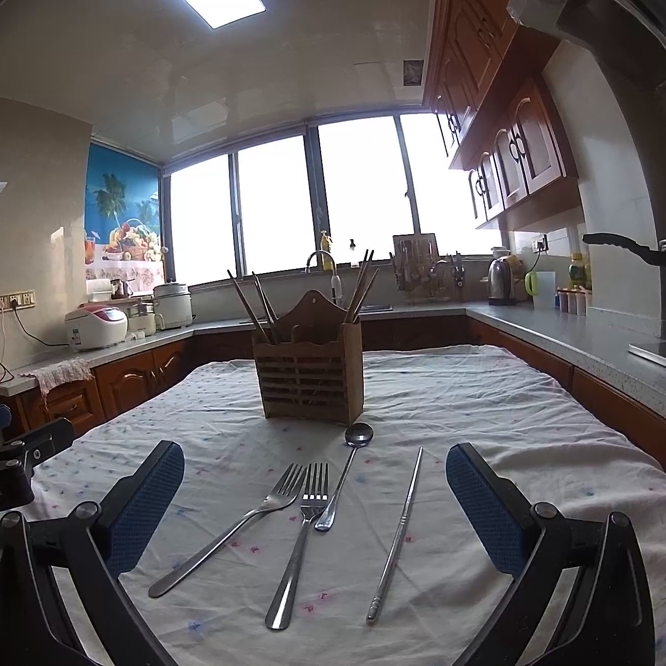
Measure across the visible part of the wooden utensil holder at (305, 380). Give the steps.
Real size ~ 15.5 cm
Edges: (258, 381), (362, 372)
Size in the image = sqrt((362 - 258)**2 + (381 - 372)**2) = 104 px
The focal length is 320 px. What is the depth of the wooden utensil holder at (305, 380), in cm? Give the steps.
Depth = focal length * real size / size in the image = 320 * 15.5 / 104 = 47.7 cm
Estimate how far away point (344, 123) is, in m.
1.928
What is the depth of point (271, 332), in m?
0.490
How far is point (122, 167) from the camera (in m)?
1.778
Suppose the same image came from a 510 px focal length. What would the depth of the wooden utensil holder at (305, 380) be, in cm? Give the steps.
Depth = focal length * real size / size in the image = 510 * 15.5 / 104 = 76.0 cm
